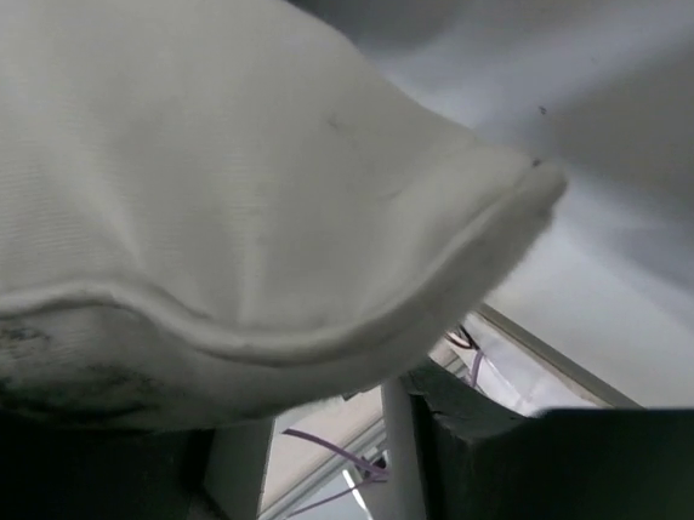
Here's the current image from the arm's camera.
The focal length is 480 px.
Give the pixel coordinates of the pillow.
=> (193,186)
